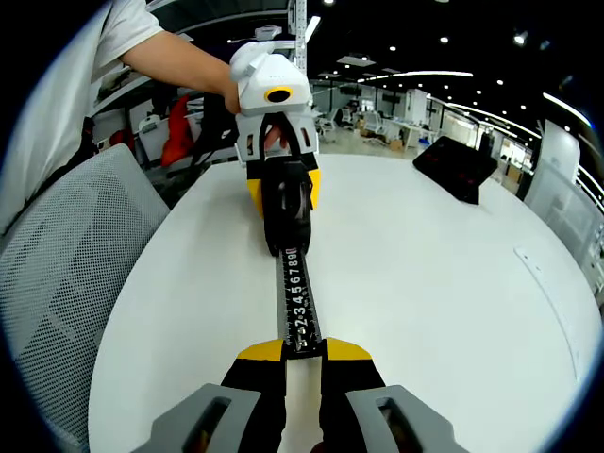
Depth check: is the spot at pixel (255, 343) in front of the spot at pixel (380, 138) from the camera's point of view?
Answer:
yes
How far back from the lens is the spot at pixel (170, 160)?
Answer:
886 mm
By what amount is the spot at pixel (436, 101) deeper than the spot at pixel (216, 243)?
Answer:
3231 mm
Estimate the real-world distance between the spot at pixel (436, 101) and the spot at pixel (255, 343).
Answer:
6113 mm
Compute the norm of the vector from the spot at pixel (157, 273) to the spot at pixel (216, 243).
Answer:
80 mm
how far away is the spot at pixel (157, 273) from the camera in this shot
Answer:
173 mm
What's the camera depth reading for the spot at pixel (295, 275)?
Answer:
159 mm
